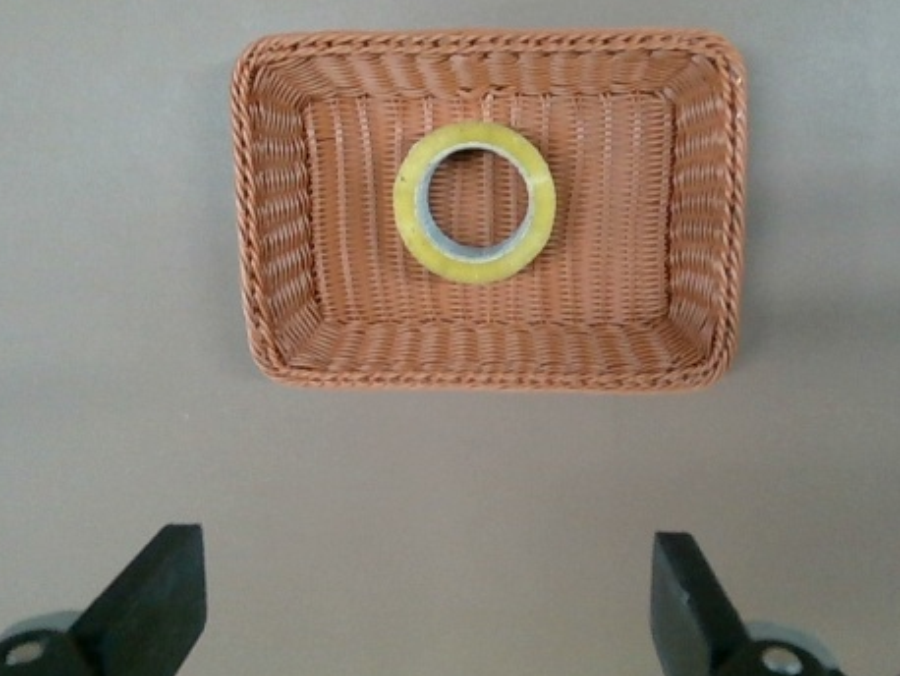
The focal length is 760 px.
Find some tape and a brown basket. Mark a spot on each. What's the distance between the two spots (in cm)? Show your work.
Tape: at (456, 262), depth ~ 53.8 cm
Brown basket: at (635, 114), depth ~ 56.0 cm
Difference across the image ~ 17.0 cm
Depth difference = 56.0 - 53.8 = 2.2 cm
Total distance = sqrt(difference across the image**2 + depth difference**2) = sqrt(17.0**2 + 2.2**2) = 17.1 cm
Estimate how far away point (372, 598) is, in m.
0.643
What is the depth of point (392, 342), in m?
0.580
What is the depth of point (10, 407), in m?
0.629
